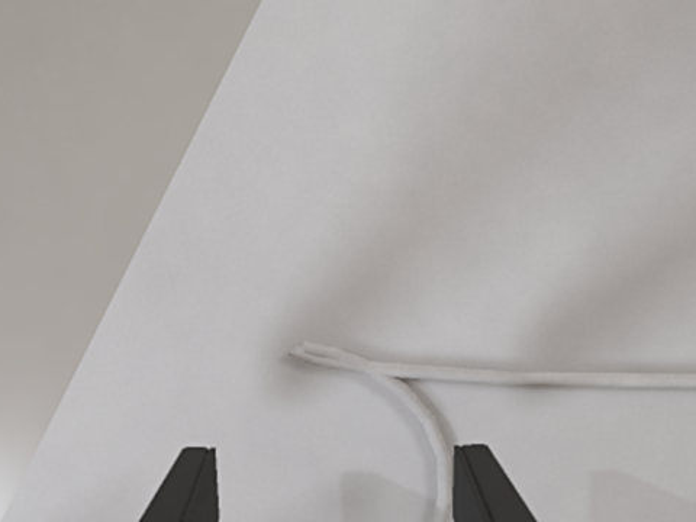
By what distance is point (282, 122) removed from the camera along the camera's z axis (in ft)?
0.445

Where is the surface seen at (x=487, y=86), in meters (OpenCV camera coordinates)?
(0.029, -0.036, 0.136)

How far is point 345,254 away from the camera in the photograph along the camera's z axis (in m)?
0.142

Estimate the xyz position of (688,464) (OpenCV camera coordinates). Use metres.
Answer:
(0.080, 0.048, 0.157)

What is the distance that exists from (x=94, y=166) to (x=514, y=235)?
92 mm

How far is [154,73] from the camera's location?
0.133m

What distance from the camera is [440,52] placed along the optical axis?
13.4 cm

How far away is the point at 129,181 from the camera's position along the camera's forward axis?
0.137 m

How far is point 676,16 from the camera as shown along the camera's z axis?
13.4 cm

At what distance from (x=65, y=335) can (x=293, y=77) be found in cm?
7.7

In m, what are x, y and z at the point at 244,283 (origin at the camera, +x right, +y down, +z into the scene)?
(-0.023, 0.005, 0.143)

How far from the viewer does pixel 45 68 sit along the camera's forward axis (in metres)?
0.131

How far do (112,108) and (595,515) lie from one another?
0.146 metres

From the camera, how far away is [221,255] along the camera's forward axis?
0.141 m

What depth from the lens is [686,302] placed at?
0.148 meters
